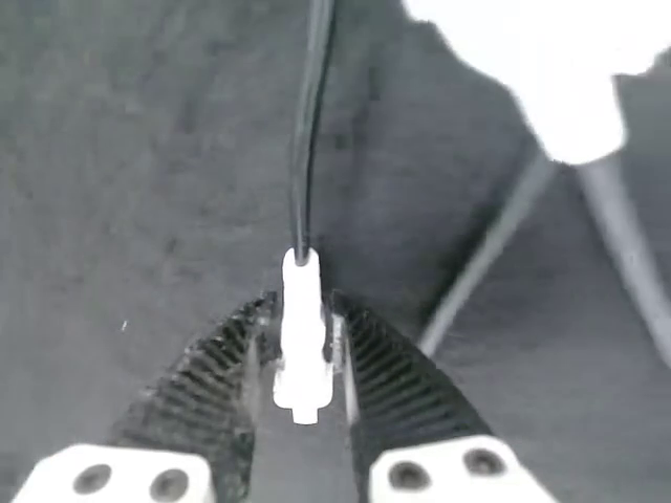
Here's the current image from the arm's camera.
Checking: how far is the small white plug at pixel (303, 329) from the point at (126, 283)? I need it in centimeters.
5.1 centimeters
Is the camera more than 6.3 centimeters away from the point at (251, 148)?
yes
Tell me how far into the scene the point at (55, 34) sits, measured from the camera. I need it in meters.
0.089 meters
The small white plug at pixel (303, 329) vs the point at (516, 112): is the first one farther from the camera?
yes
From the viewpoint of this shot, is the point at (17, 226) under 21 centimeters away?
yes
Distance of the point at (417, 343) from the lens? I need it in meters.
0.133 meters
